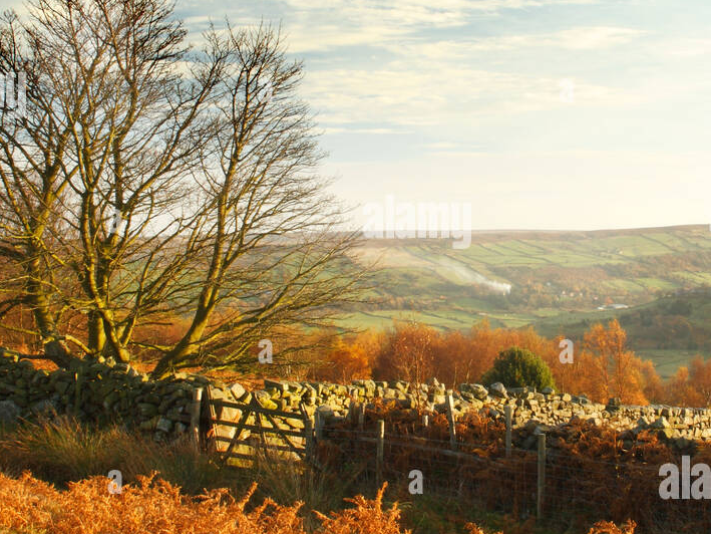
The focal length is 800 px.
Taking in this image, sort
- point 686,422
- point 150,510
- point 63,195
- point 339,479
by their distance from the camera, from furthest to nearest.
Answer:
point 63,195 > point 686,422 > point 339,479 > point 150,510

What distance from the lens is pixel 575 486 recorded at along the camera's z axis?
1068 cm

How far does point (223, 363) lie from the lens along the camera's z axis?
1853 cm

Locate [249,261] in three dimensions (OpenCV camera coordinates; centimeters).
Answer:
(-252, -13, 1943)

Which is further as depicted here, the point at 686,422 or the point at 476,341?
the point at 476,341

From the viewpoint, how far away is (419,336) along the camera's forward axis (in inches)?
1978

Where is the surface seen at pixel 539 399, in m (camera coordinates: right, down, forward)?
(4.31, 3.12, 18.49)

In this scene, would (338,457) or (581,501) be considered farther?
(338,457)

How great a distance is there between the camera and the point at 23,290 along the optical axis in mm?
17760

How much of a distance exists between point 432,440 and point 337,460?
1.55m

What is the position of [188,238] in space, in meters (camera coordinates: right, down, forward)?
(-3.87, -0.66, 18.99)

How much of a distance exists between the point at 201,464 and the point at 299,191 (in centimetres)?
892

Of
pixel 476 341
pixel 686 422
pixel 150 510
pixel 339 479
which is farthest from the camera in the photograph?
pixel 476 341

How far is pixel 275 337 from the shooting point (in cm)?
1942

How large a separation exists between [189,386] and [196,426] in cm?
74

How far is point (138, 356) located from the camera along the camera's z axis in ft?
64.9

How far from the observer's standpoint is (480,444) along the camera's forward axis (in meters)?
11.7

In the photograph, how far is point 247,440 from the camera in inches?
499

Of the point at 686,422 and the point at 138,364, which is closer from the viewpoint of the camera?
the point at 686,422

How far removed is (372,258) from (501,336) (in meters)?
43.6

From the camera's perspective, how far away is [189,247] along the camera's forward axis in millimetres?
18824

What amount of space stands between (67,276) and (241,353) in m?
4.20

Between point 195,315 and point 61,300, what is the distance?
2955mm
